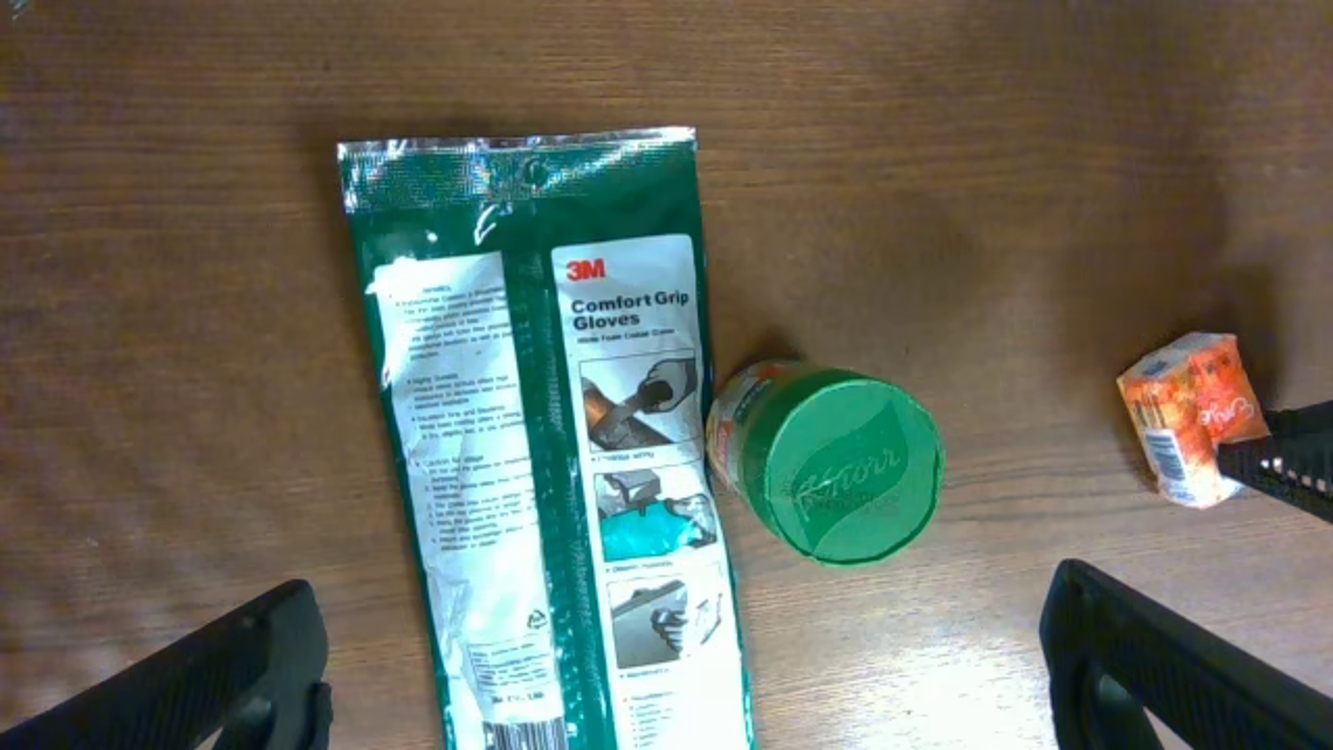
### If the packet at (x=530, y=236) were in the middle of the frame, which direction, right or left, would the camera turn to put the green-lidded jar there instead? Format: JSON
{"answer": "right"}

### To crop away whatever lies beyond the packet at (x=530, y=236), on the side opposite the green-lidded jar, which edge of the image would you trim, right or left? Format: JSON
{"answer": "left"}

